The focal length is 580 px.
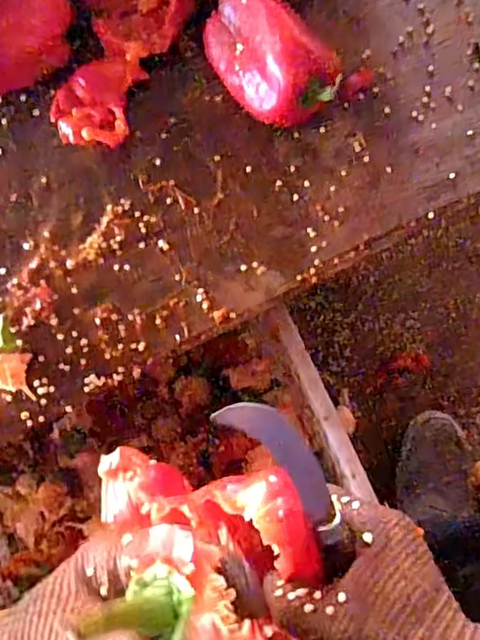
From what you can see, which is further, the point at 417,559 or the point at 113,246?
the point at 113,246

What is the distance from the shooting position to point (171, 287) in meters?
0.47

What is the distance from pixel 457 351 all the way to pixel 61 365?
584mm

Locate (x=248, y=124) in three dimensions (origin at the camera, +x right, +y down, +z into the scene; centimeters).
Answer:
(0.7, -16.8, 50.1)

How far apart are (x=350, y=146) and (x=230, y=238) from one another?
0.430ft

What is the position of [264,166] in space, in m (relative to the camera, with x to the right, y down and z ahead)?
(0.021, -0.130, 0.494)

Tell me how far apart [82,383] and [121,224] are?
0.13m

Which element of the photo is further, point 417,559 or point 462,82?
point 462,82

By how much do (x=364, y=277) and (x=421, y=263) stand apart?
3.39 inches

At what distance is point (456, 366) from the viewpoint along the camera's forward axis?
0.82 m

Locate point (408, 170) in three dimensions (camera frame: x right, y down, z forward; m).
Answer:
(0.143, -0.126, 0.490)

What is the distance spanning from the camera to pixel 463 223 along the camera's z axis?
85.4 centimetres

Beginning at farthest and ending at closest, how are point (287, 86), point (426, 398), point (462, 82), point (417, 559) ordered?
point (426, 398), point (462, 82), point (287, 86), point (417, 559)

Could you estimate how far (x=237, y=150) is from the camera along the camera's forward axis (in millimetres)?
499

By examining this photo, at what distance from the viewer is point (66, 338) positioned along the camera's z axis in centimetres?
46.6

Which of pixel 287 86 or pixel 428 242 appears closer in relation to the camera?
pixel 287 86

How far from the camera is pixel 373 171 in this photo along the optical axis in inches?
19.32

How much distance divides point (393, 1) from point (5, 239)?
1.311 ft

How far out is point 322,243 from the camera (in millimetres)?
479

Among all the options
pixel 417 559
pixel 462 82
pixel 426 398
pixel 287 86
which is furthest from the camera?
pixel 426 398

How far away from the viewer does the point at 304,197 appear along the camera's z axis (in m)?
0.49

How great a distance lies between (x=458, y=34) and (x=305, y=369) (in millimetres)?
327

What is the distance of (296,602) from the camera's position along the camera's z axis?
0.989ft
